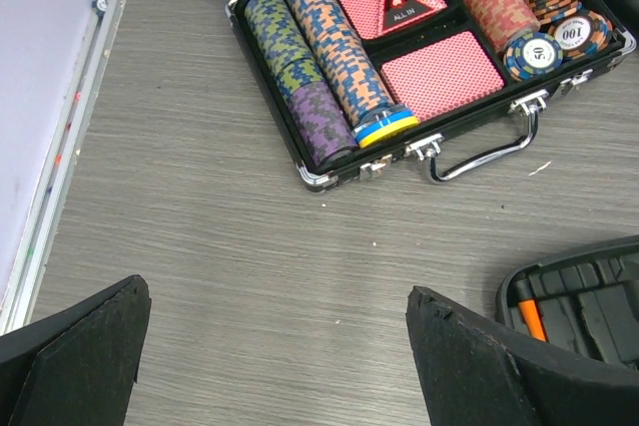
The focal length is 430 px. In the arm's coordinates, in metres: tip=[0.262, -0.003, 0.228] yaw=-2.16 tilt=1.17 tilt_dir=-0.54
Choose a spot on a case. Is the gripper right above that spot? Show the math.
Case: at (521, 100)
Where the gripper would land: (305, 341)
Offset right in the image ≈ 0.180 m
Offset up in the image ≈ 0.189 m
Image right, in the arm's axes = (cos(yaw), sin(yaw)) = (cos(-2.16), sin(-2.16)) = (-0.556, -0.831)
Image up, in the arm's axes = (-sin(yaw), cos(yaw)) = (0.831, -0.556)
Move = offset right × image right + offset up × image up = 0.180 × (-0.556, -0.831) + 0.189 × (0.831, -0.556) = (0.057, -0.255) m
New position = tip + move = (0.262, -0.003) + (0.057, -0.255) = (0.319, -0.258) m
Distance to move = √(0.057² + (-0.255)²) = 0.261 m
Lined up (within 0.02 m)? 0.261 ≥ 0.02, so no
